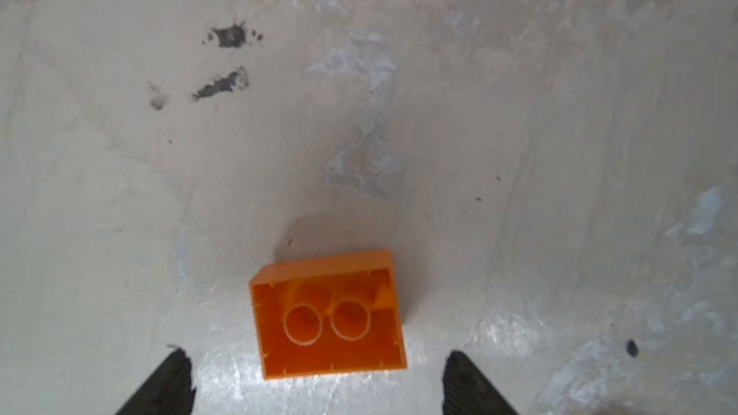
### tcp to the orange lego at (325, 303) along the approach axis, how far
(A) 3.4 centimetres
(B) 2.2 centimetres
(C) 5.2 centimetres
A

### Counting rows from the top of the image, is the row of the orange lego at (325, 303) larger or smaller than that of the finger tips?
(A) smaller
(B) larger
A

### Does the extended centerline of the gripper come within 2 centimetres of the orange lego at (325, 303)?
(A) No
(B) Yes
B

